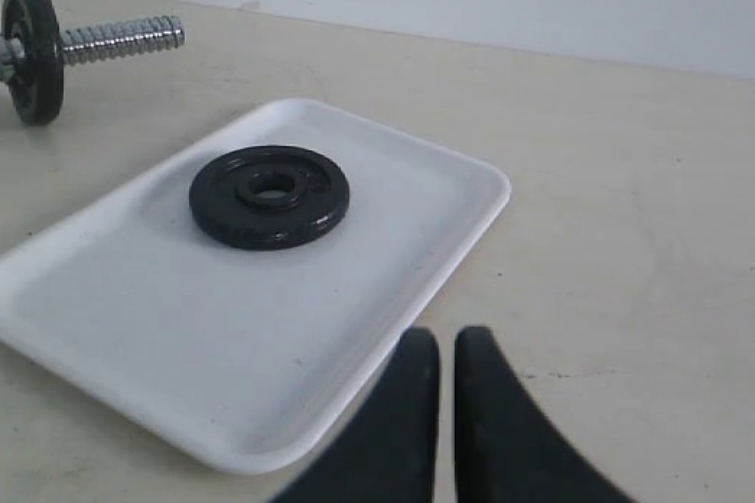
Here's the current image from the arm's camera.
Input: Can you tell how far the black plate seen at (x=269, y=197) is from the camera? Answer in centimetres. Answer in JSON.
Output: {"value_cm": 43.8}
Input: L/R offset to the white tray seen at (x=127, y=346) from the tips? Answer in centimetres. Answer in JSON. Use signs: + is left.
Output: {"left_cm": 15.1}
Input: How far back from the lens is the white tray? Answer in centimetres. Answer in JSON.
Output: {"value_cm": 33.5}
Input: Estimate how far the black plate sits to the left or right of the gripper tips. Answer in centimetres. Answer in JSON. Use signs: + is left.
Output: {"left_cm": 11.1}
